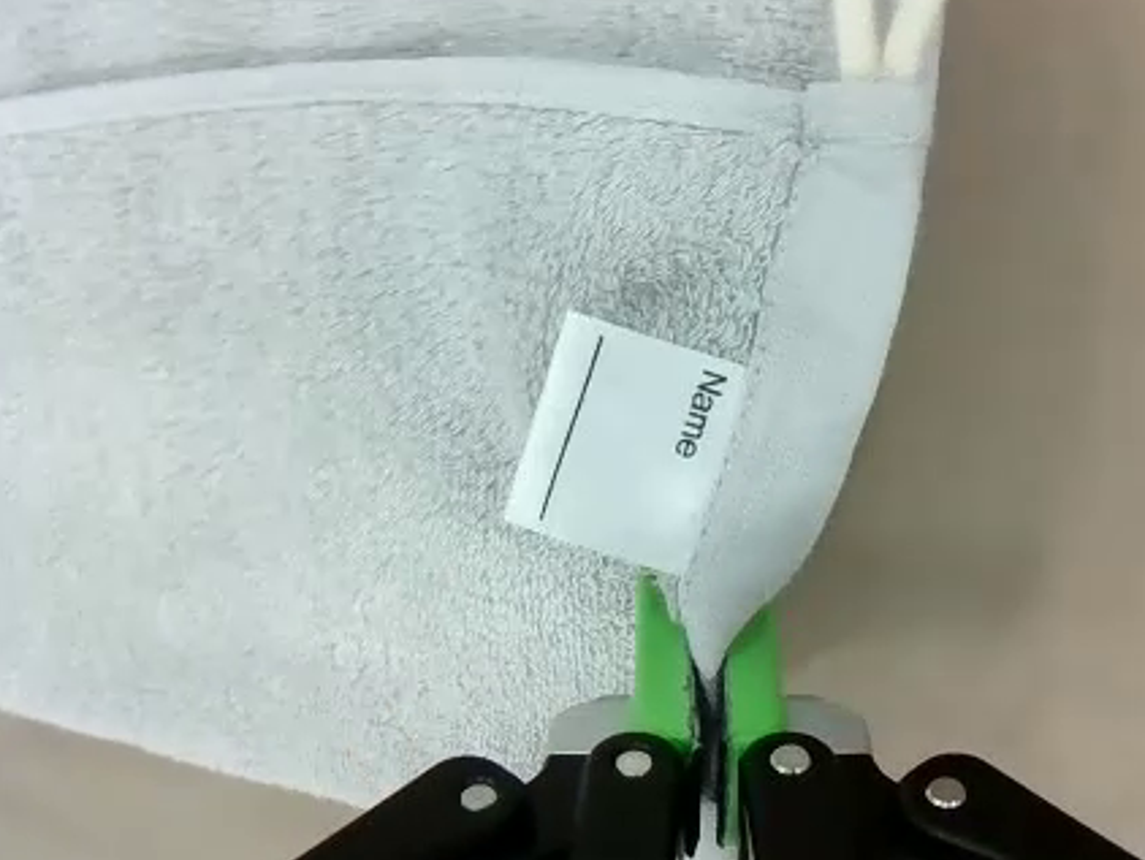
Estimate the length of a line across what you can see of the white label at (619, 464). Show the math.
Actual span: about 3.6 cm
Endpoints: (593, 548), (659, 341)
Apparent span = sqrt((659 - 593)^2 + (548 - 341)^2) = 217 px
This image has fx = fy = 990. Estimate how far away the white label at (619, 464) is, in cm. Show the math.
Distance = focal length * actual span / apparent span = 990 * 3.6 / 217 = 16.4 cm
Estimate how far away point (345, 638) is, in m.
0.188
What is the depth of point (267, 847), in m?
0.247
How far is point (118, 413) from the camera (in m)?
0.177
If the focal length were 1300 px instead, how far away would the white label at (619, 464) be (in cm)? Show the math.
Distance = focal length * actual span / apparent span = 1300 * 3.6 / 217 = 21.6 cm
